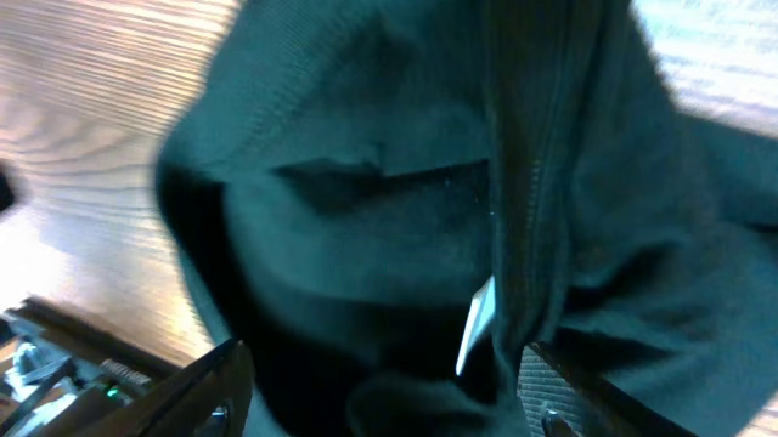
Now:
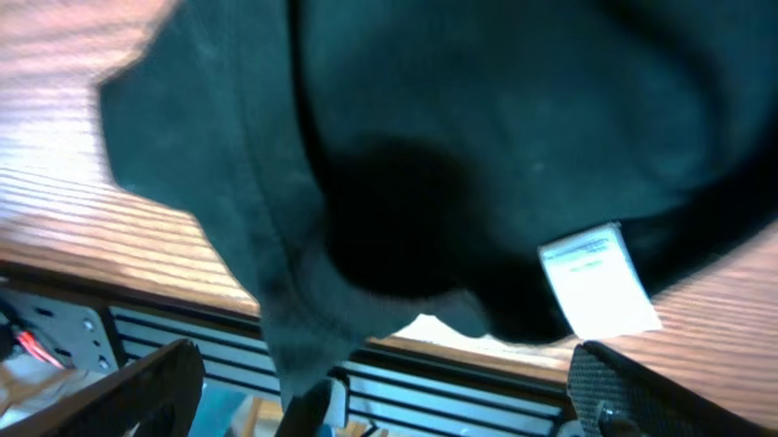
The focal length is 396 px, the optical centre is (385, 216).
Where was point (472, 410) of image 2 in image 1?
out of view
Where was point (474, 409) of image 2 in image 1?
out of view
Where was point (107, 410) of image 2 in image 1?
on the gripper
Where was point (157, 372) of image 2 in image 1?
on the gripper
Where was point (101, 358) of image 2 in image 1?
out of view
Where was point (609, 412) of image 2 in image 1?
on the gripper
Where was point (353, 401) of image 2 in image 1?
out of view
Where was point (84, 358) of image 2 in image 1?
out of view
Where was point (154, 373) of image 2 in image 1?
on the gripper
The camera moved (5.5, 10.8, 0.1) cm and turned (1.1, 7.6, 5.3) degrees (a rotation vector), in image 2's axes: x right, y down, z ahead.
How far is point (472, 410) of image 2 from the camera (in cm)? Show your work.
In image 1: out of view, so can't triangulate
Depth by eye ≈ 24.6 cm
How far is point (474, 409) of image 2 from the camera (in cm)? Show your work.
In image 1: out of view, so can't triangulate
Depth by eye ≈ 24.5 cm
